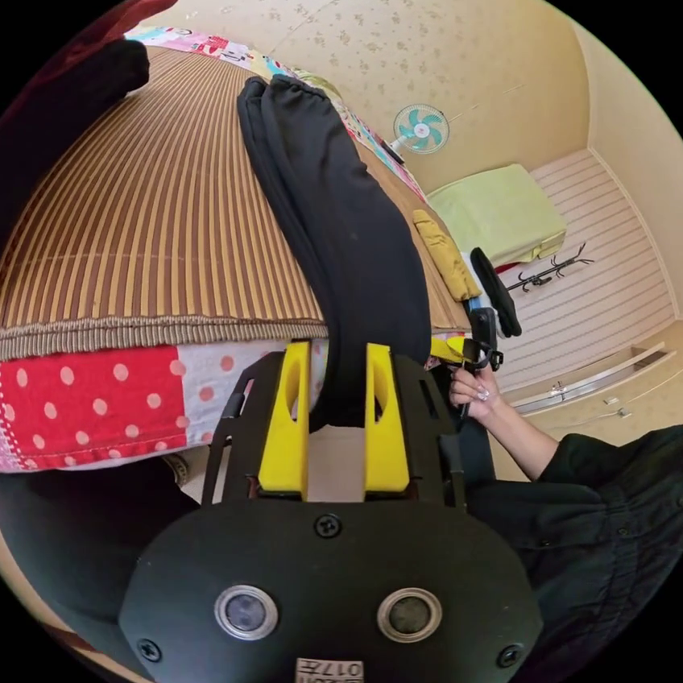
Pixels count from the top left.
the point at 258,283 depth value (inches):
5
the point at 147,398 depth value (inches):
3
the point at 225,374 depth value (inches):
4
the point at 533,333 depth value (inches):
68
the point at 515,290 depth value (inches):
70
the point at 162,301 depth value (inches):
4
